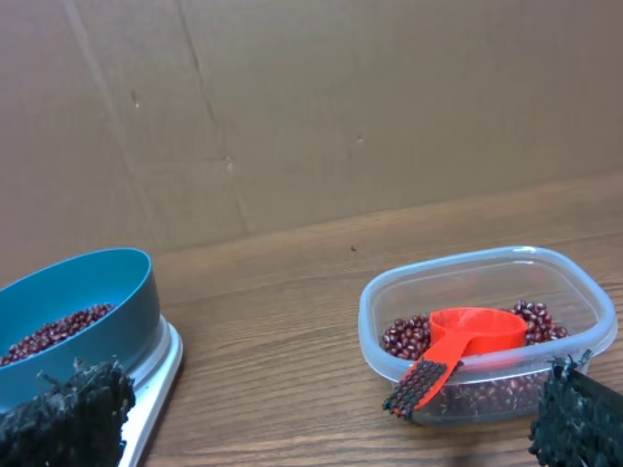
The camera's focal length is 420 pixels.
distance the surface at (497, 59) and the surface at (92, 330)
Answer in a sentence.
From the surface at (497, 59) to the surface at (92, 330) it is 21.4 inches.

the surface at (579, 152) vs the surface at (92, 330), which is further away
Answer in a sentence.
Of the surface at (579, 152) and the surface at (92, 330), the one with the larger depth is the surface at (579, 152).

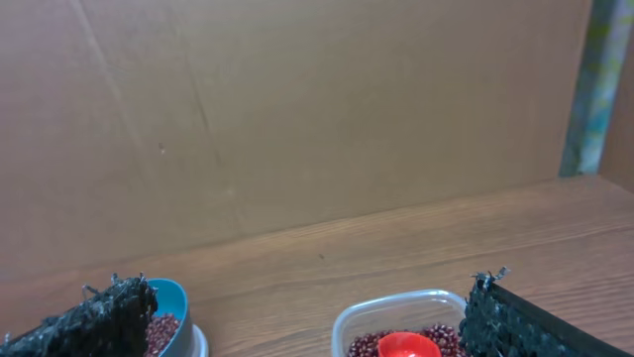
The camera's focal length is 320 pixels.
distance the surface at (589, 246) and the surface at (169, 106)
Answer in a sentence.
From the surface at (589, 246) to the surface at (169, 106) it is 28.4 inches.

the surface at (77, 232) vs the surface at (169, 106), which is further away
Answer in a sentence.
Of the surface at (77, 232) and the surface at (169, 106), the one with the larger depth is the surface at (77, 232).

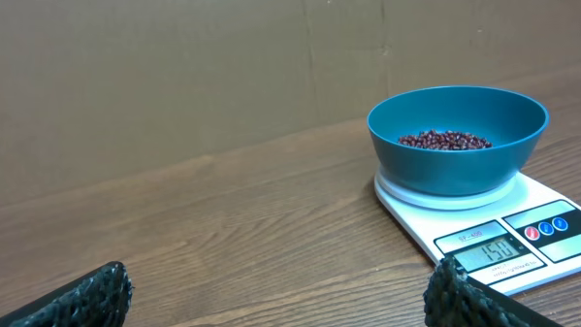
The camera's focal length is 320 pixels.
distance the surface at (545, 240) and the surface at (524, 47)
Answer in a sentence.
From the surface at (545, 240) to the surface at (524, 47) it is 21.7 inches.

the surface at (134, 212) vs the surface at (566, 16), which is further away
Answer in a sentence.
Of the surface at (134, 212) and the surface at (566, 16), the one with the larger depth is the surface at (566, 16).

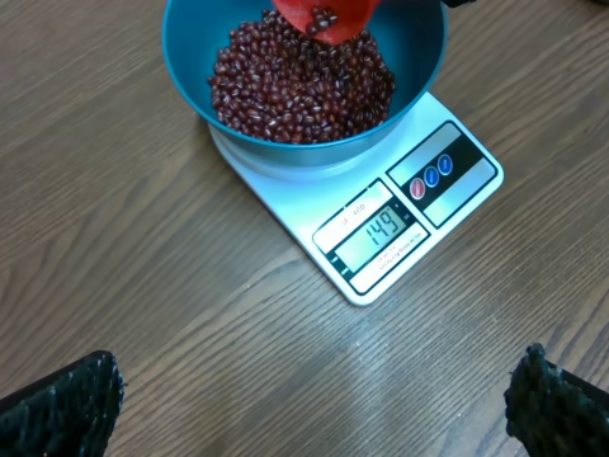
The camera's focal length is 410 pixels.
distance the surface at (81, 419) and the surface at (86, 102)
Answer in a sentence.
From the surface at (81, 419) to the surface at (86, 102) it is 13.3 inches.

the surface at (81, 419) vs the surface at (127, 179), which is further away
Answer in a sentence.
Of the surface at (81, 419) and the surface at (127, 179), the one with the larger depth is the surface at (127, 179).

